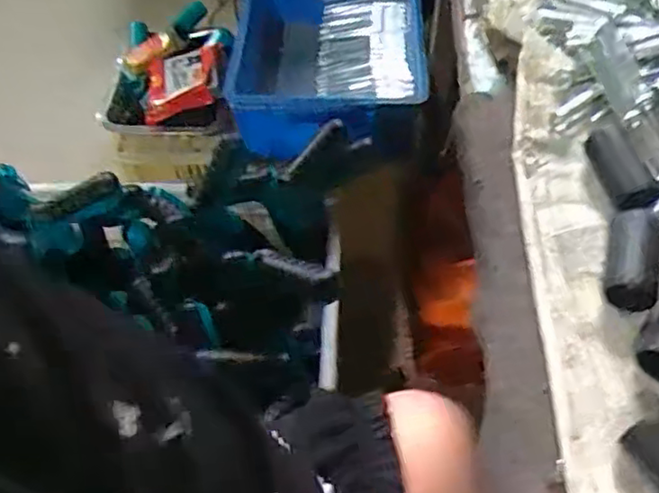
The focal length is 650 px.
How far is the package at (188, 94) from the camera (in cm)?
95.8
